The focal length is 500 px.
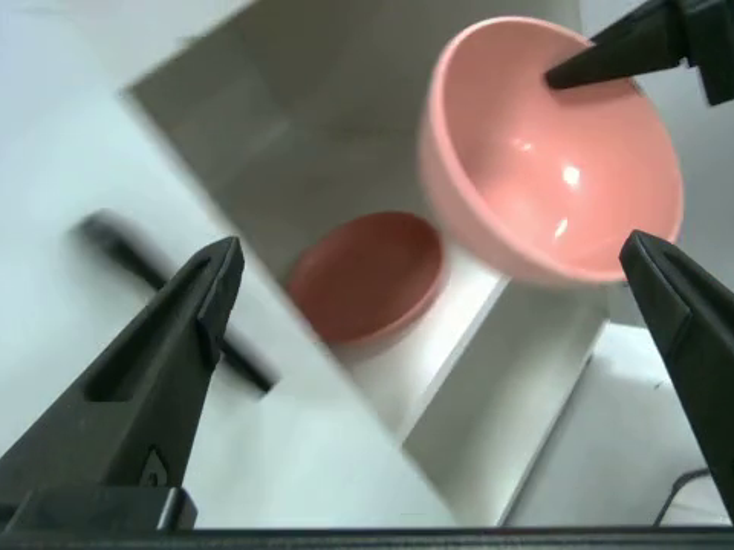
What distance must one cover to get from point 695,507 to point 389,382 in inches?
19.42

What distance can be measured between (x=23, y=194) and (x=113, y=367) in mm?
110

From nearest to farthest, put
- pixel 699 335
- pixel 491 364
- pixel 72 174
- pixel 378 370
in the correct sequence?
1. pixel 699 335
2. pixel 72 174
3. pixel 378 370
4. pixel 491 364

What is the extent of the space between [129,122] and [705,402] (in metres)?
0.197

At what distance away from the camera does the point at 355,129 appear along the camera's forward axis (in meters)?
0.735

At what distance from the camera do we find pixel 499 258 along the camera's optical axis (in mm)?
261

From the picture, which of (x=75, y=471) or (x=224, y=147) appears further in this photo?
(x=224, y=147)

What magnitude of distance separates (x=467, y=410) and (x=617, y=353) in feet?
0.980

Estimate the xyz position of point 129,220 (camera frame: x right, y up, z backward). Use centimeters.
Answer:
(-8.8, 2.0, -19.4)

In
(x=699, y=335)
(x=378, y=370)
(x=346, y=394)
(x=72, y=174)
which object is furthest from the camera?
(x=378, y=370)

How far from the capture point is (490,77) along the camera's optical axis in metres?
0.301

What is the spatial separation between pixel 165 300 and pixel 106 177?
0.104m

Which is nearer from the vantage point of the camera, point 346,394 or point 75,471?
point 75,471

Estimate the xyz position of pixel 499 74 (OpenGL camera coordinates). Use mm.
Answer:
(81, 122, -303)

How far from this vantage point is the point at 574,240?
0.314m

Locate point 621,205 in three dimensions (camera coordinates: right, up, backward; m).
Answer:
(0.160, 0.043, -0.305)

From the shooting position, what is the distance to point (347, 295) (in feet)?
1.615

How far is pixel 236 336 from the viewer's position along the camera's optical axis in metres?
0.237

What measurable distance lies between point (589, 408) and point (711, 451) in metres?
0.732

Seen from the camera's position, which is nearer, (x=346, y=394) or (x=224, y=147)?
(x=346, y=394)

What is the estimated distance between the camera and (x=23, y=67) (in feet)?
0.537

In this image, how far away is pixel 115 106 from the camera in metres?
0.185

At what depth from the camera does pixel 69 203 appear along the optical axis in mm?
178
